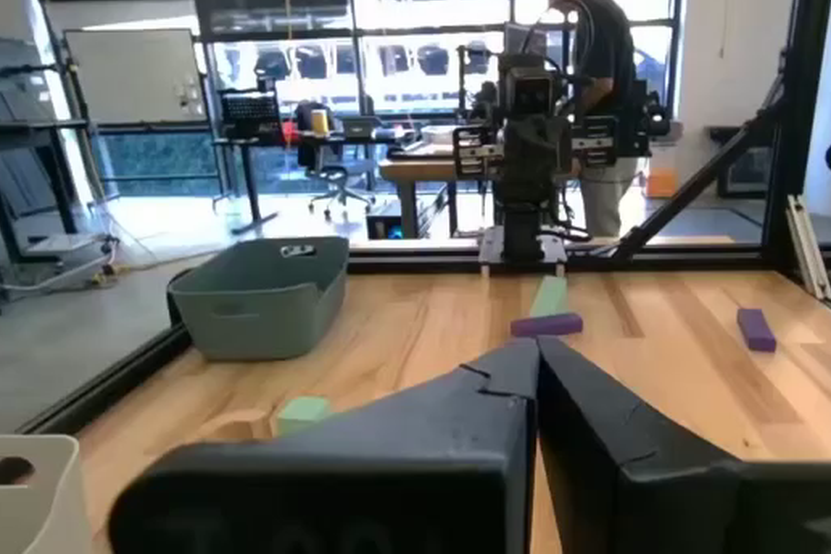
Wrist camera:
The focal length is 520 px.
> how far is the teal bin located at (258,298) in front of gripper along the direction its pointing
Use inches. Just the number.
13.9
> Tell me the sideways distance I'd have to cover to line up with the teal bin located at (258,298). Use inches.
left: 8.8
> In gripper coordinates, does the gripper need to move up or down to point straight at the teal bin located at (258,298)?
down
